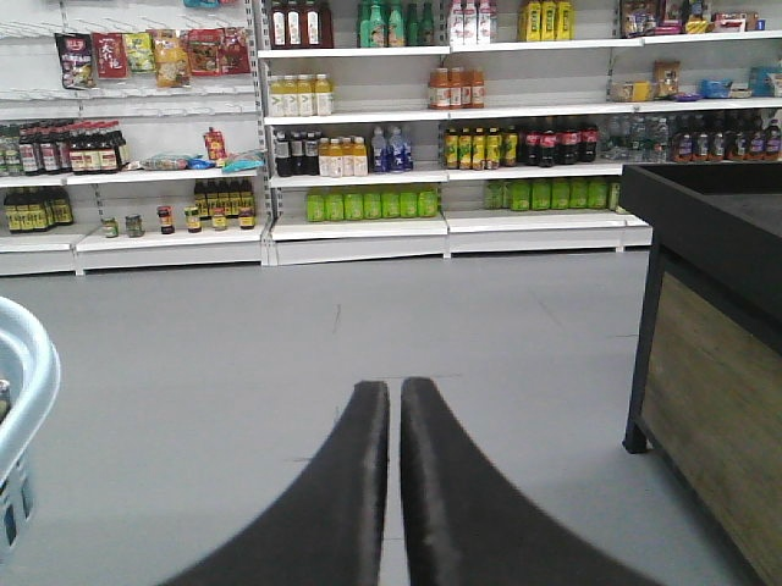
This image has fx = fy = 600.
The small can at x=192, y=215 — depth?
3032 mm

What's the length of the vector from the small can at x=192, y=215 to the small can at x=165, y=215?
131 mm

